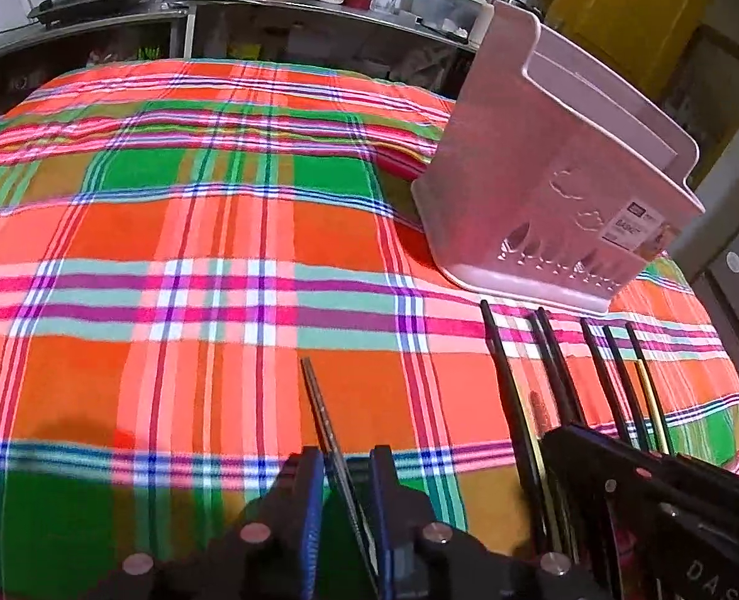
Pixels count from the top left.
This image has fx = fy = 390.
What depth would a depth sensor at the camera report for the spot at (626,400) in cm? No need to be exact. 19 cm
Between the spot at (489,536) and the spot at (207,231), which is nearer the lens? The spot at (489,536)
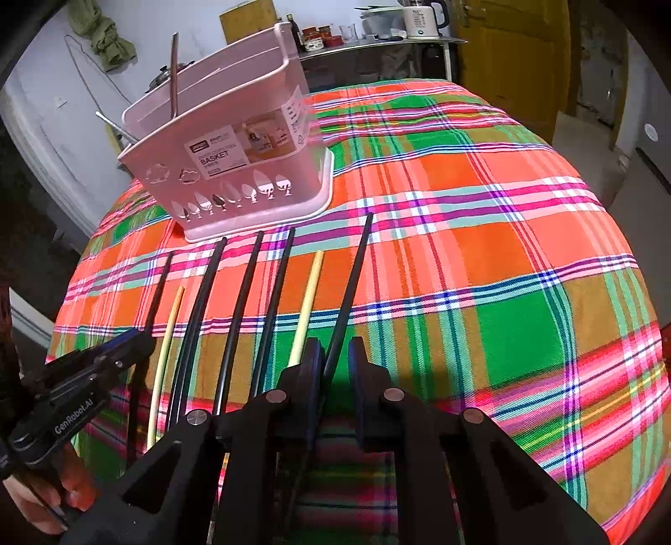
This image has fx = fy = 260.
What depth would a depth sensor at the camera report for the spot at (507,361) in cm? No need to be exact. 10 cm
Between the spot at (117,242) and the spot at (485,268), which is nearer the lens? The spot at (485,268)
